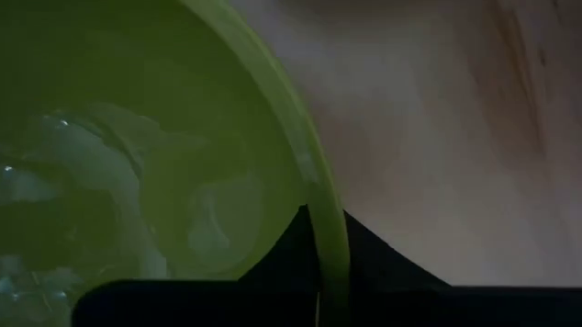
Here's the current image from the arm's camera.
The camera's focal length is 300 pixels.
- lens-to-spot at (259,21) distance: 16 cm
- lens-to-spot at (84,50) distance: 12 cm
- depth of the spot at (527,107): 14 cm
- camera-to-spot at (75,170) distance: 14 cm
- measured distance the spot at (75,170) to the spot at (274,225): 10 cm
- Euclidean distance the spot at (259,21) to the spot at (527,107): 14 cm
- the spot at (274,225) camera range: 12 cm
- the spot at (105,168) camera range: 14 cm
